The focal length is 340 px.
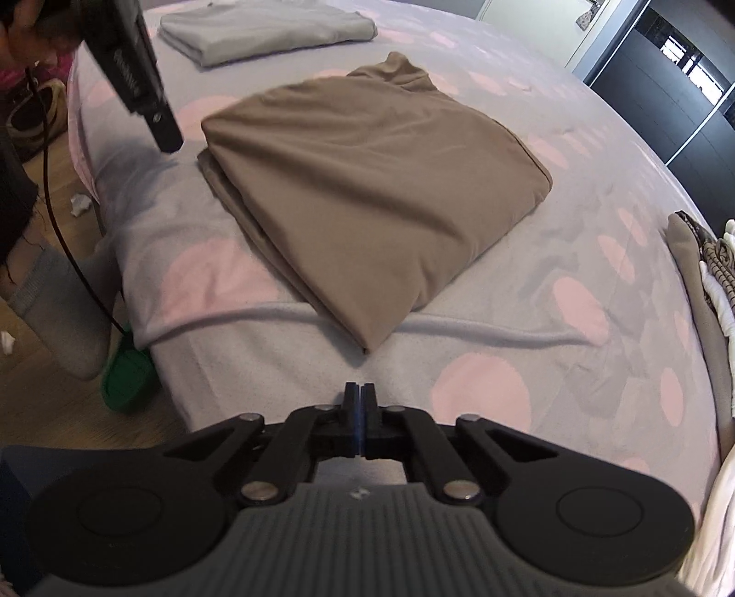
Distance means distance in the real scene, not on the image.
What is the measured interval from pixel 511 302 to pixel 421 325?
3.27 inches

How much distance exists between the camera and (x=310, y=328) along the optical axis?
0.599 feet

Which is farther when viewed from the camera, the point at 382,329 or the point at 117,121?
the point at 117,121

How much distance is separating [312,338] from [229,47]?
341mm

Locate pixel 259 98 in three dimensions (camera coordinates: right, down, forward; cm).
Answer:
(-7.4, -15.5, 21.1)

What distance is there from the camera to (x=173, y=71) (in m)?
0.268

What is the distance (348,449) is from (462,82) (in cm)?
52.3

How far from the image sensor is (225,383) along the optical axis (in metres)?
0.160

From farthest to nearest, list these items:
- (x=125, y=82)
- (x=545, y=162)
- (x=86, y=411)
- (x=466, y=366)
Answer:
(x=86, y=411)
(x=545, y=162)
(x=466, y=366)
(x=125, y=82)

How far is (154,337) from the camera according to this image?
0.162m

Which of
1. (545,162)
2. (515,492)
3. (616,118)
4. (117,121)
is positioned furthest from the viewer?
(616,118)

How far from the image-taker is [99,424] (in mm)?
508

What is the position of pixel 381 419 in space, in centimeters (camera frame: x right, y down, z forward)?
(0.6, 3.4, 10.4)

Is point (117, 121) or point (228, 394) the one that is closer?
point (228, 394)

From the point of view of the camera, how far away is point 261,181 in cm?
19.8

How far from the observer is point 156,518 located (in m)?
0.043

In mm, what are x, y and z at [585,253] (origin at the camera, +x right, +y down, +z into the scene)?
(233, -59, 300)

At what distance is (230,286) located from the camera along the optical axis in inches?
7.14

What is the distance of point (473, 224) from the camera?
228 mm

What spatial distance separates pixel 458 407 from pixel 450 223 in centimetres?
11.7

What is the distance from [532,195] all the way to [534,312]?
0.125 metres

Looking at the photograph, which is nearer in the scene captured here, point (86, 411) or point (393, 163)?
point (393, 163)

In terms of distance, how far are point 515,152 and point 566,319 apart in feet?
0.606
